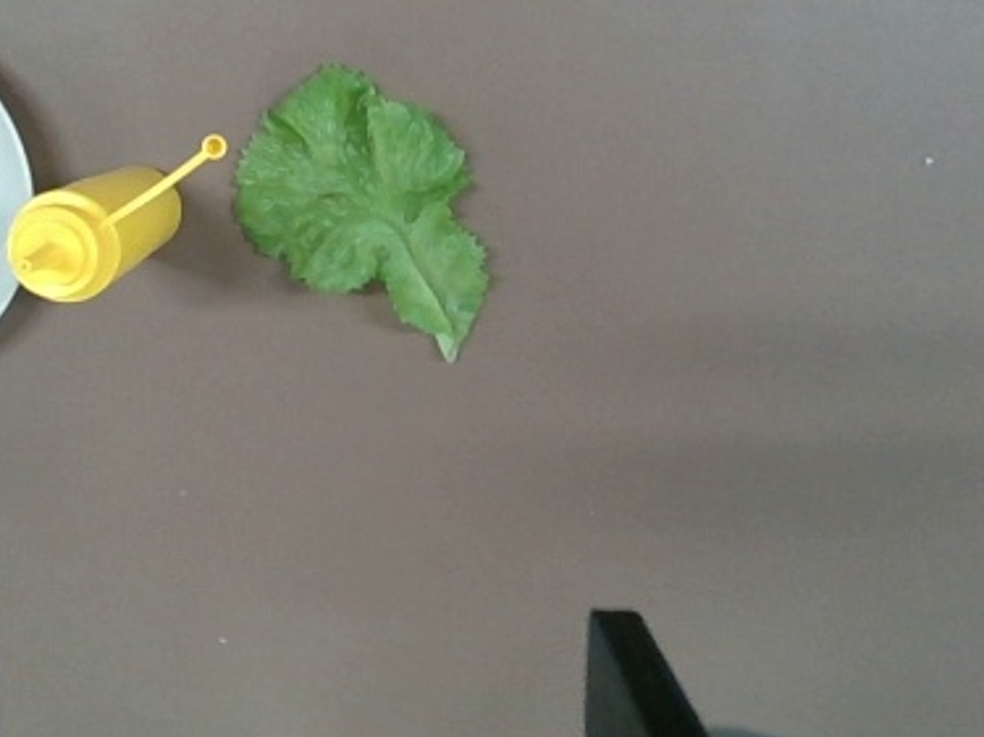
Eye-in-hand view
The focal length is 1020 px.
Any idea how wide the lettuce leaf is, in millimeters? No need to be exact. 145 mm
